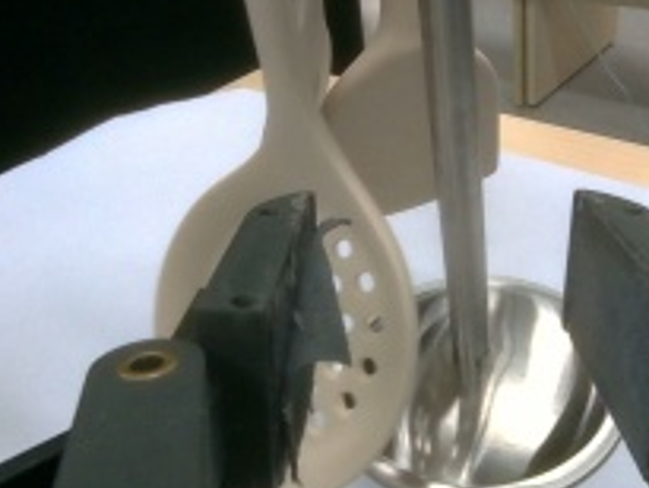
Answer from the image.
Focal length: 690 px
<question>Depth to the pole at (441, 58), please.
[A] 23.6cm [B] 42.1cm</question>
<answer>[A] 23.6cm</answer>
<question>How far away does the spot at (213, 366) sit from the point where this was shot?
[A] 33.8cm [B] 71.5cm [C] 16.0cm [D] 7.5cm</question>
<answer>[D] 7.5cm</answer>
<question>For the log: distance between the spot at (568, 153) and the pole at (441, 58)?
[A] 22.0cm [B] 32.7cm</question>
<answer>[B] 32.7cm</answer>
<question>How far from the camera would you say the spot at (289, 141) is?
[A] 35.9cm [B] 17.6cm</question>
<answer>[B] 17.6cm</answer>
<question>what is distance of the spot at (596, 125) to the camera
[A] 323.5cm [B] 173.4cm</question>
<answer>[B] 173.4cm</answer>
